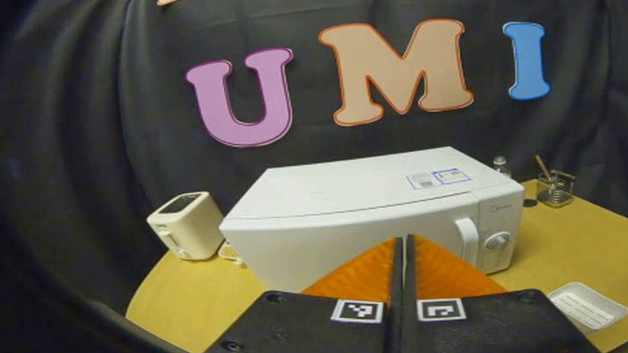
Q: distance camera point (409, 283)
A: 91 mm
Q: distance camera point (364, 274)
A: 105 mm
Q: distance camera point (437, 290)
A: 86 mm
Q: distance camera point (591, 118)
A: 424 mm
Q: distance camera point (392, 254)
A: 121 mm
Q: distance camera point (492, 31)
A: 393 mm
